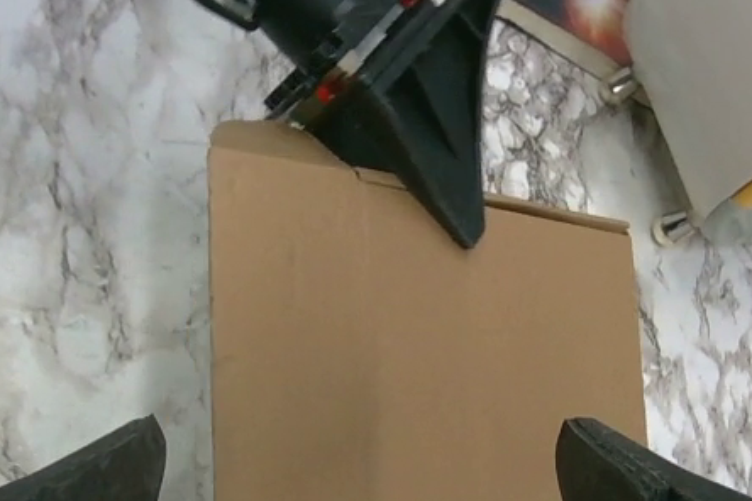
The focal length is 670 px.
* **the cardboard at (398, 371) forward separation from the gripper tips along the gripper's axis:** 7.8 centimeters
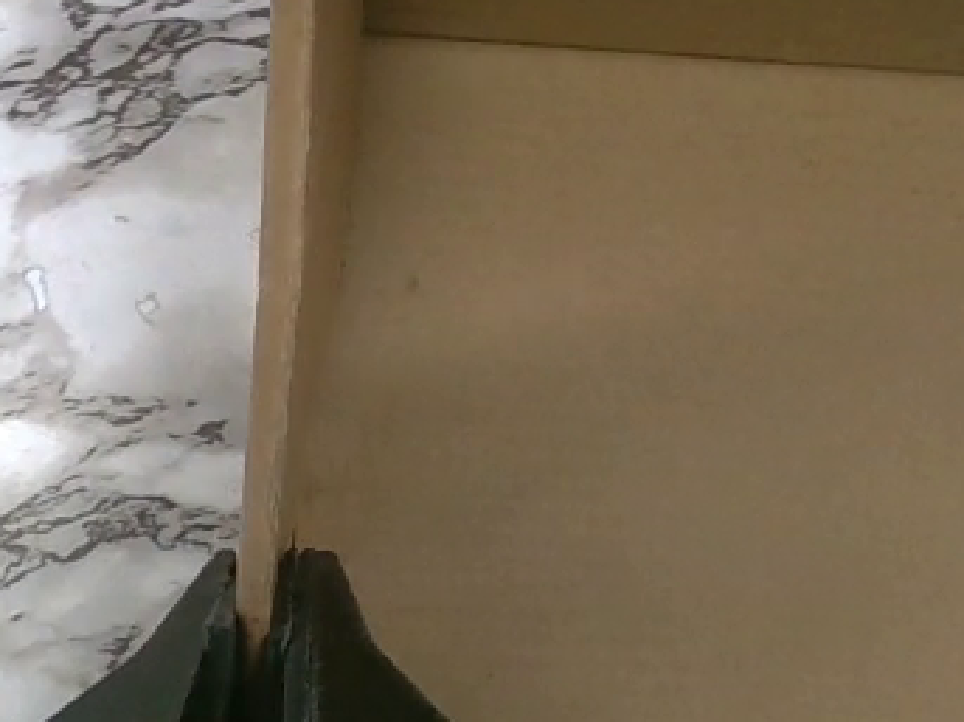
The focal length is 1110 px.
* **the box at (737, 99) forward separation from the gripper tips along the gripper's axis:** 7.6 centimeters
